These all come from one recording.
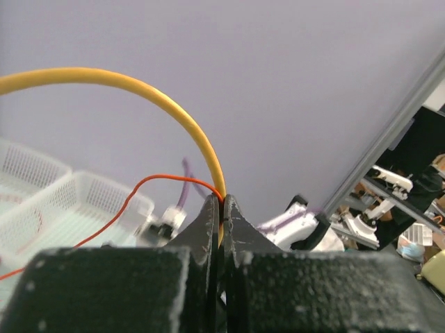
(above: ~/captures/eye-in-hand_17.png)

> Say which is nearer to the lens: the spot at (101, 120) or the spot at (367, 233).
The spot at (101, 120).
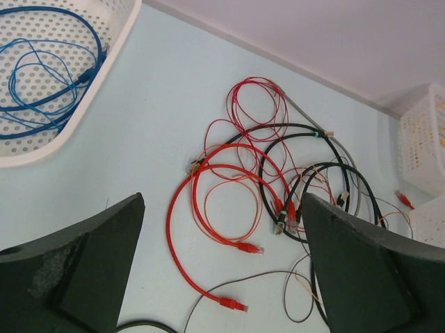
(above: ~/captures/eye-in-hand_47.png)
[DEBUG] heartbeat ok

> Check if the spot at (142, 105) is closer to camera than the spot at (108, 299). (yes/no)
No.
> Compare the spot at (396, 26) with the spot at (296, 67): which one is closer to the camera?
The spot at (396, 26).
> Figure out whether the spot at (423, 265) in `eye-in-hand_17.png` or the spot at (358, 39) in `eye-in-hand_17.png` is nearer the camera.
The spot at (358, 39) in `eye-in-hand_17.png`.
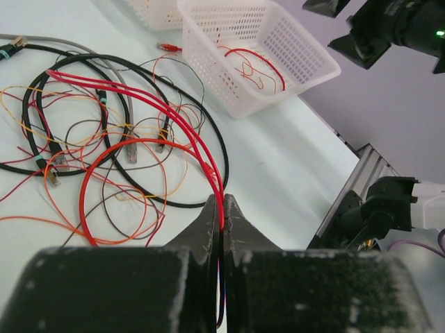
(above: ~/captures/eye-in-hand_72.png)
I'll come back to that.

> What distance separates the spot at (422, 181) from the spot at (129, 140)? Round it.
46 centimetres.
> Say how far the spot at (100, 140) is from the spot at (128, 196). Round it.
10 centimetres.
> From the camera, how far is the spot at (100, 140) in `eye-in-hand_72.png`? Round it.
40 centimetres.
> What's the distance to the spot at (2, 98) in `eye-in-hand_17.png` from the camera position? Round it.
75 centimetres.
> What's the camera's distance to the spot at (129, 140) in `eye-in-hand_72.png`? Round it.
41 centimetres.
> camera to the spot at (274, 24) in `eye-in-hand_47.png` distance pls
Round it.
55 centimetres.
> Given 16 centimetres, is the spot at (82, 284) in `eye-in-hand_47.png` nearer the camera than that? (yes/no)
Yes.
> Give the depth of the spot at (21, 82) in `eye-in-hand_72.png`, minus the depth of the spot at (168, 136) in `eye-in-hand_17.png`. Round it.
-37 centimetres.
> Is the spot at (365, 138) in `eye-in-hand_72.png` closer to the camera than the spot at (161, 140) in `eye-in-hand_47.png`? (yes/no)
No.
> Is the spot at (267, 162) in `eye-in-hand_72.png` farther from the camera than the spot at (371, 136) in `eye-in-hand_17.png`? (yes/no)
No.
